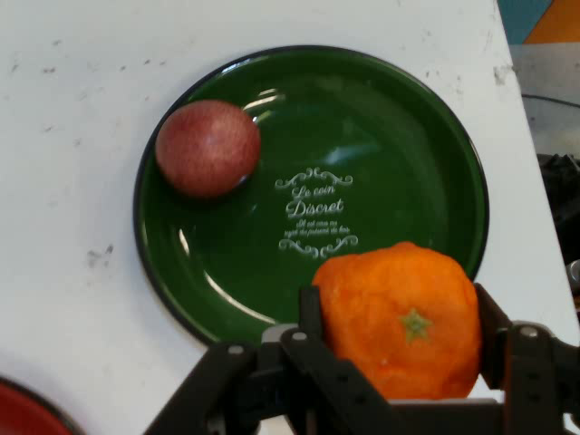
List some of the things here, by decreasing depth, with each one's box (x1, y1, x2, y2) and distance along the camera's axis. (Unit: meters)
- green plate: [134, 46, 488, 343]; 0.390 m
- red round fruit: [155, 100, 260, 198]; 0.330 m
- red plate: [0, 378, 82, 435]; 0.312 m

